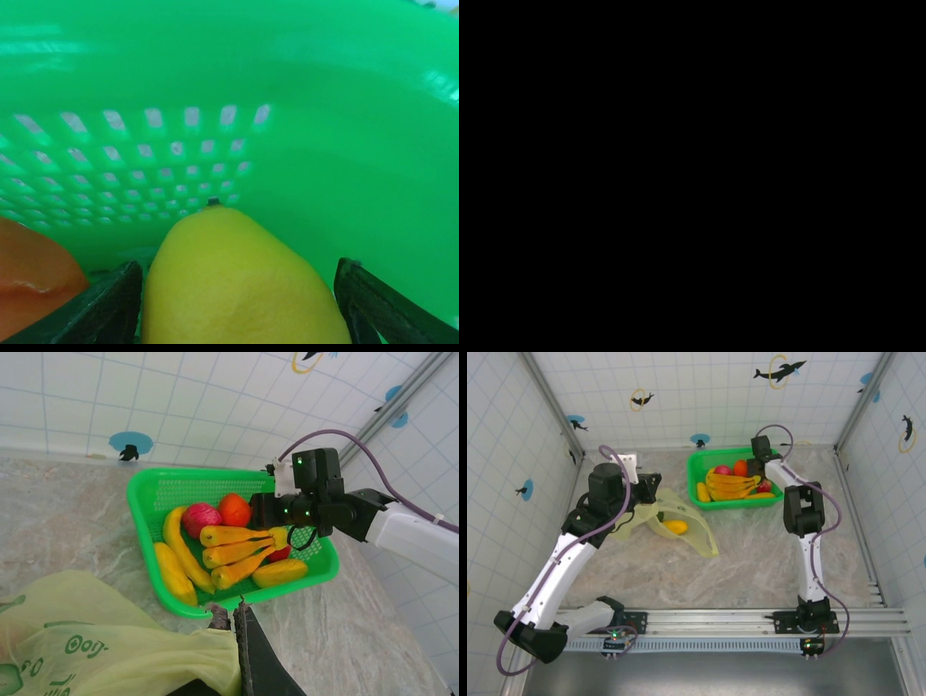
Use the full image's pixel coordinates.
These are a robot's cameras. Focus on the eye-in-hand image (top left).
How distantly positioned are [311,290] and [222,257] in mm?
28

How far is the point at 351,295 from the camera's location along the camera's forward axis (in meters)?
0.081

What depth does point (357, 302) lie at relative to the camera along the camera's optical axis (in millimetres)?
78

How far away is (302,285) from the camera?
3.17 inches

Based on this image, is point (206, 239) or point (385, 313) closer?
point (385, 313)

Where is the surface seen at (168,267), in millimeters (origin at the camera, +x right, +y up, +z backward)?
(-19, -29, -86)

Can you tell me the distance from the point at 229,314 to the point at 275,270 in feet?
0.058

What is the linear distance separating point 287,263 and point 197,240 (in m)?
0.028

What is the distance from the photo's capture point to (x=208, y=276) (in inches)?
3.05

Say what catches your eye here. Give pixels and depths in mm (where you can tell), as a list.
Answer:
- yellow fruit [236, 261]: 79 mm
- basket [301, 108]

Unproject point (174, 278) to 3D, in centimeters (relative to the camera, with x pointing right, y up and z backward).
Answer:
(-1.7, -3.1, -8.2)

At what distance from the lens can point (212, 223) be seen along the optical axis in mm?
93

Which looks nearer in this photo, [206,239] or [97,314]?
[97,314]

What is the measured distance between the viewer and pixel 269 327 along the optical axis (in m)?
0.071

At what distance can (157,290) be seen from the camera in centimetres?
8.4

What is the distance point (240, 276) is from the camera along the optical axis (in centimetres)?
7.6

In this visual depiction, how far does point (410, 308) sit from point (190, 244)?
0.193 ft
